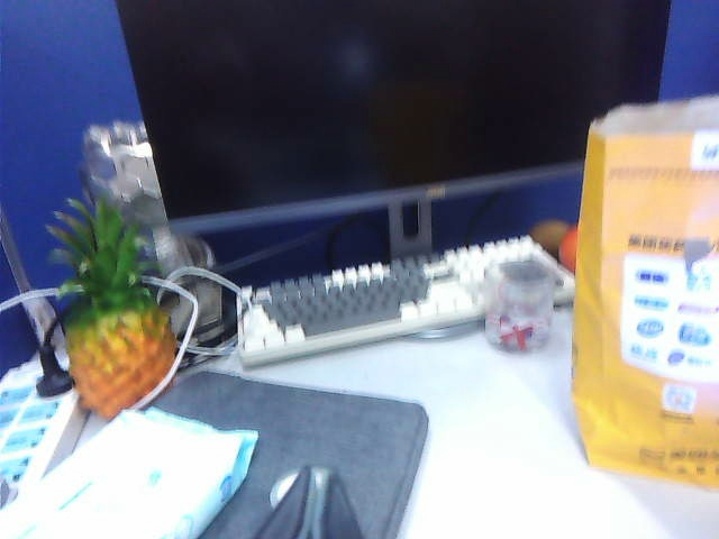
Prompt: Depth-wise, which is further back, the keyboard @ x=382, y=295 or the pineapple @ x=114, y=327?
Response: keyboard

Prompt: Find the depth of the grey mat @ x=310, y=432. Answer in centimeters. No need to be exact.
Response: 45

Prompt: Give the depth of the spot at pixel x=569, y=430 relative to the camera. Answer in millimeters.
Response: 461

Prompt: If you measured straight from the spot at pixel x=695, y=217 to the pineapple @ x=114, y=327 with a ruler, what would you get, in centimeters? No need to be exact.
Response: 49

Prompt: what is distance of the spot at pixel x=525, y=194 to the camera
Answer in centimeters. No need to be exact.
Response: 79

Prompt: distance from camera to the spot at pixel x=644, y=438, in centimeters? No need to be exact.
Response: 39

